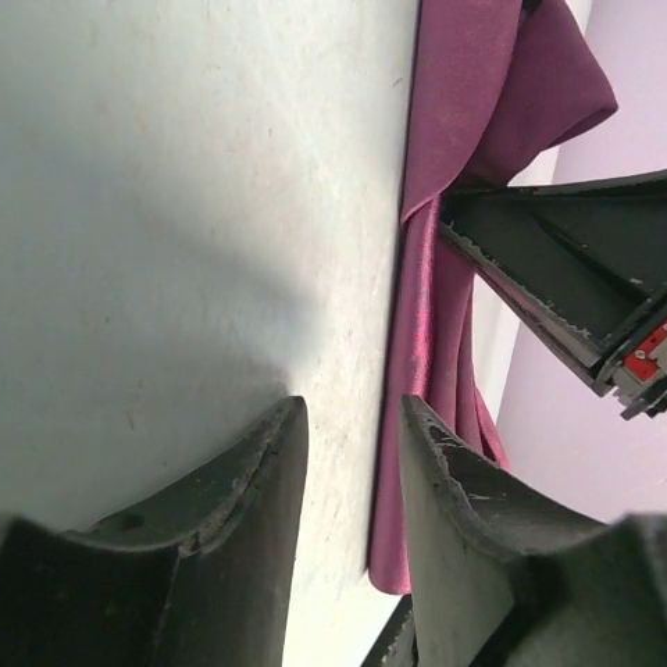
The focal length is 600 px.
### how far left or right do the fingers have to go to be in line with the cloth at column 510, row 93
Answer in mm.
Looks like 55 mm to the right.

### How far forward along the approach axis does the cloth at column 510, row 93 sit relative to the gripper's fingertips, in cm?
Around 10.1 cm forward.

